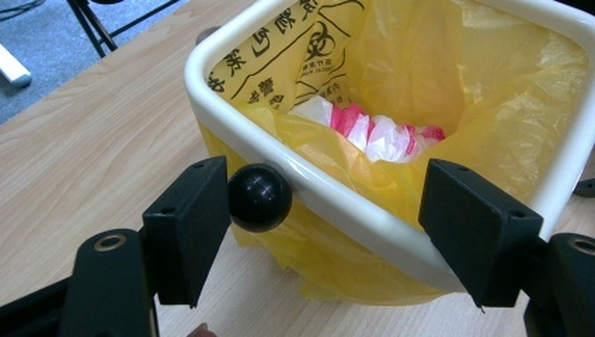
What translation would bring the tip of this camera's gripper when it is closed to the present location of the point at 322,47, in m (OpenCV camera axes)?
(0.008, -0.094, 0.102)

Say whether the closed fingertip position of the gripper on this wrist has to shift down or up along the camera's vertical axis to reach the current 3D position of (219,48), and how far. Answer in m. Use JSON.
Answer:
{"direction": "up", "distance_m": 0.069}

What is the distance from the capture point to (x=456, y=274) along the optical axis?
0.266 ft

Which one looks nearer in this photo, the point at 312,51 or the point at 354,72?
the point at 312,51

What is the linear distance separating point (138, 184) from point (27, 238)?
0.095 metres

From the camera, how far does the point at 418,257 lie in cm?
9.1

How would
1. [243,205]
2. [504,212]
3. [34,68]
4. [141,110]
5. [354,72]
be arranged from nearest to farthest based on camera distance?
[504,212]
[243,205]
[354,72]
[141,110]
[34,68]

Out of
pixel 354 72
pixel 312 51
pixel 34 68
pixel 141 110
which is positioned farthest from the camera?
pixel 34 68

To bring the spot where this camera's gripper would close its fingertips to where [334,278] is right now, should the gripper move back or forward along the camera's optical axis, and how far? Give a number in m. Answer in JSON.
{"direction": "forward", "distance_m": 0.051}

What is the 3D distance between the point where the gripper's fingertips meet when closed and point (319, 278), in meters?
0.078

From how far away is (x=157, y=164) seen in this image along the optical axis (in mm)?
283

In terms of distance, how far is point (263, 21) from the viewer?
169 millimetres

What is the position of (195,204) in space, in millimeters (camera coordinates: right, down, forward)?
(-25, 9, 75)

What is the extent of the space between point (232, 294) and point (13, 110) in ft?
4.428

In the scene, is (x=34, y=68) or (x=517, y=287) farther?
(x=34, y=68)

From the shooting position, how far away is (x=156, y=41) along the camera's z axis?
1.197ft

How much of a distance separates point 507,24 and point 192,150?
0.259m

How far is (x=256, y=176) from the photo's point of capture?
9.8 centimetres

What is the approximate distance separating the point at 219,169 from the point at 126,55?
13.45 inches

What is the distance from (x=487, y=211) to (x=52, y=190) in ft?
1.097

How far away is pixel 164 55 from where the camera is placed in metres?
0.352

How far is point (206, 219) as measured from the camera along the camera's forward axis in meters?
0.082

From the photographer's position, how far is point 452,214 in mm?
84

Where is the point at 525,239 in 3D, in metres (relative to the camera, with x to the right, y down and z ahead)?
(0.051, 0.016, 0.067)

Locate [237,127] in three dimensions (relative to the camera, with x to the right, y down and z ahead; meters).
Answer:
(-0.023, -0.016, 0.116)

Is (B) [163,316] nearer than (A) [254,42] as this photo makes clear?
No

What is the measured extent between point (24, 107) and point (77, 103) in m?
1.105
